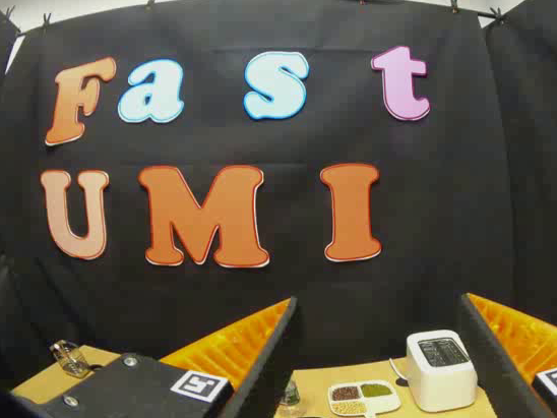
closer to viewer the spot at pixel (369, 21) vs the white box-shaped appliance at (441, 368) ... The white box-shaped appliance at (441, 368)
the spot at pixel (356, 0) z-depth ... 87 centimetres
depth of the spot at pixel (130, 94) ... 84 centimetres
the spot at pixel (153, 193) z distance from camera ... 80 centimetres
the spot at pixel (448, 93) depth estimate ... 87 centimetres
